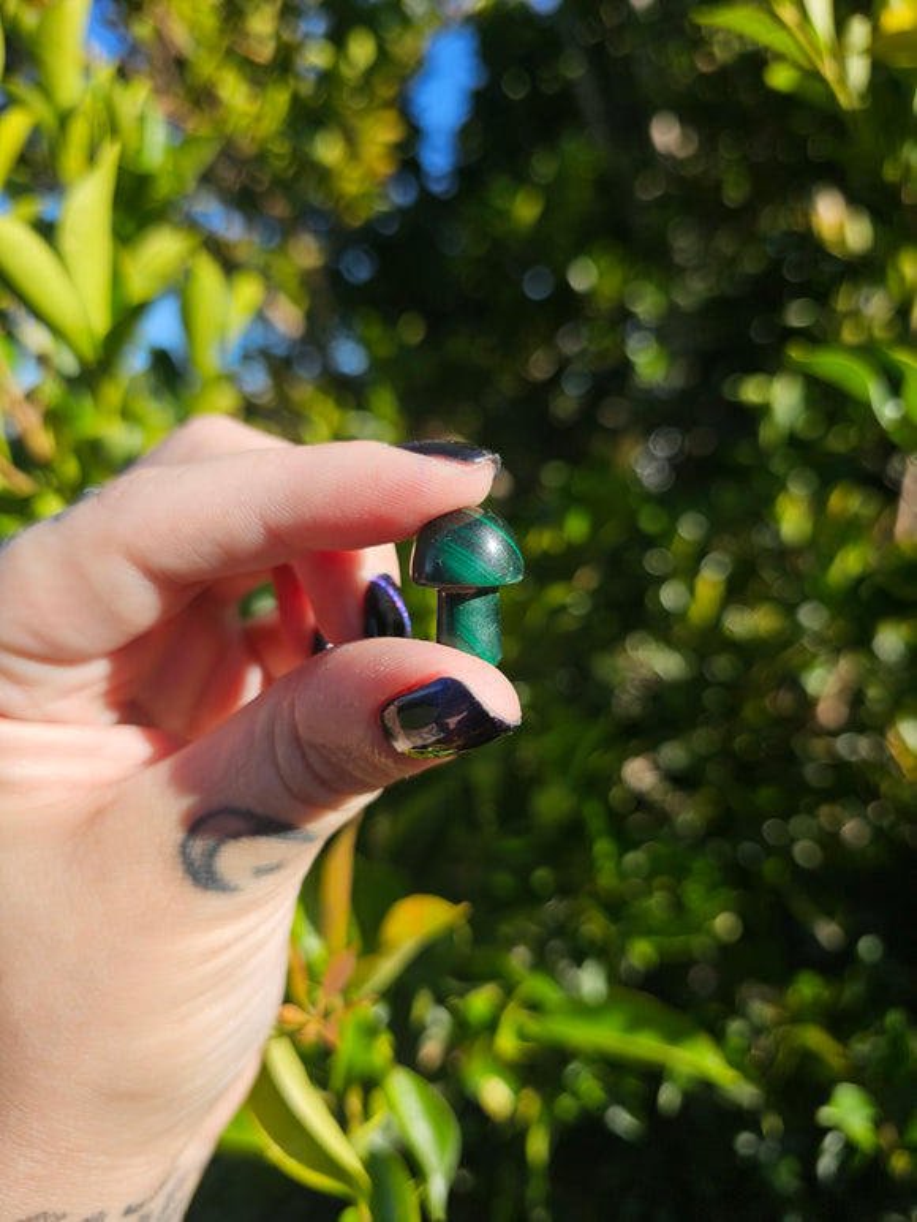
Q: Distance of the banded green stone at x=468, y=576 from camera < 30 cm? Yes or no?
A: Yes.
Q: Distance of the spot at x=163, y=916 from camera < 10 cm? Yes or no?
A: No.
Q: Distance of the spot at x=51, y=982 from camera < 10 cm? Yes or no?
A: No.
